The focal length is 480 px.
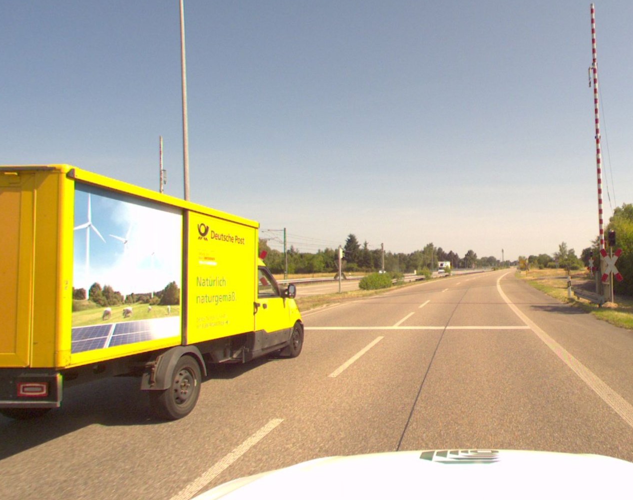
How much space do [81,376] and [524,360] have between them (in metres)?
5.82

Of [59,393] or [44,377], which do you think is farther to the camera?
[59,393]

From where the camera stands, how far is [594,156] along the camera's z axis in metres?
17.0

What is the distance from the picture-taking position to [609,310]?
1358cm

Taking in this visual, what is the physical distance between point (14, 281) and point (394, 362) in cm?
520

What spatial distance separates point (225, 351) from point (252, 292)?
1.11 metres

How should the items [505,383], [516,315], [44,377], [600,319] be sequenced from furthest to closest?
[516,315], [600,319], [505,383], [44,377]

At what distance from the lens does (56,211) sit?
4229mm

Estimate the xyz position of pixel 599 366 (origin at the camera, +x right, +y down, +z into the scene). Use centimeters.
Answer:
(423, 174, 642)

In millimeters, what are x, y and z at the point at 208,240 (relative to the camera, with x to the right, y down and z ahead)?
(-1110, -97, 6069)

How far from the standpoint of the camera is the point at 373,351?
9.09 metres

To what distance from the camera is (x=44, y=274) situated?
4079mm

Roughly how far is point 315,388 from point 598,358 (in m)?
4.52

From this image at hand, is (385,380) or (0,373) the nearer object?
(0,373)

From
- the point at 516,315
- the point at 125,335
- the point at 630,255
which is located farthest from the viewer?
the point at 630,255

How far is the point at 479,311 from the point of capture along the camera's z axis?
625 inches

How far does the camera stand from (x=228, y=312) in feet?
21.3

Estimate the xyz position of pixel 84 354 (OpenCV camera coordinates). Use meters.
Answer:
(-1.69, 0.81, 4.39)

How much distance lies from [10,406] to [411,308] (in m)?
15.0

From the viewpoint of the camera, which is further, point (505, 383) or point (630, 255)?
point (630, 255)

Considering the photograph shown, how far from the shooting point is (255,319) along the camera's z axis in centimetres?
733

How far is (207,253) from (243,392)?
71.6 inches

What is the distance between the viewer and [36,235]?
404 centimetres
